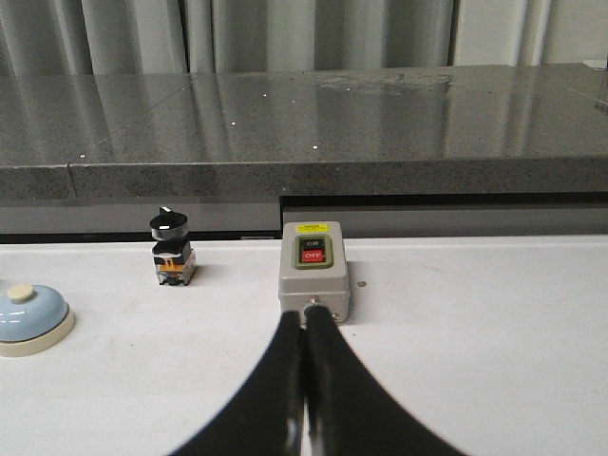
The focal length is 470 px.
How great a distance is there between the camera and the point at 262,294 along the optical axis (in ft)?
1.448

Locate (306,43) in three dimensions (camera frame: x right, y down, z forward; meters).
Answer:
(0.012, -0.386, 1.043)

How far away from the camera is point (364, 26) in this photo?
1054mm

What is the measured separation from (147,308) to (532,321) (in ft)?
1.099

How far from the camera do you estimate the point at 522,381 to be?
0.336m

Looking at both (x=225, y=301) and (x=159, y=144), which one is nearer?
(x=225, y=301)

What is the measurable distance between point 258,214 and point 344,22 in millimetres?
707

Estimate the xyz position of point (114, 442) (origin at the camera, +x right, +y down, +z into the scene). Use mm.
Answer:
(-119, 144, 303)

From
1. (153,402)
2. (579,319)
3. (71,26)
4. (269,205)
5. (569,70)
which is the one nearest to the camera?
(153,402)

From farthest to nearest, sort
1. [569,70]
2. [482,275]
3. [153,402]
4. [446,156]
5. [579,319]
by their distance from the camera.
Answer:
[569,70] > [446,156] > [482,275] > [579,319] > [153,402]

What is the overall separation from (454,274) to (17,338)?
1.268ft

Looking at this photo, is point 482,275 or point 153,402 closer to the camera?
point 153,402

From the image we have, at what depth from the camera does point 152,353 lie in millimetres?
374

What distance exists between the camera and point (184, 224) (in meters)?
0.444

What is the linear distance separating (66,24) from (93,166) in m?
0.696

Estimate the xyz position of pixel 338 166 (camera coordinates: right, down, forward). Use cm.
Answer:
(3.9, -5.2, 48.8)

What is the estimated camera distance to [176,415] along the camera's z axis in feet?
1.050

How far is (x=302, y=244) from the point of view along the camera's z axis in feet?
1.377

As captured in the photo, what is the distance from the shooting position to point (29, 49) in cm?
106.5

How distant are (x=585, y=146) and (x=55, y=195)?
1.884ft

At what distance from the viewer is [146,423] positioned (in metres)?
0.315

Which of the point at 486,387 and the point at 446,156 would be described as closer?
the point at 486,387

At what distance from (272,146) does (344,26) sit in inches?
25.71
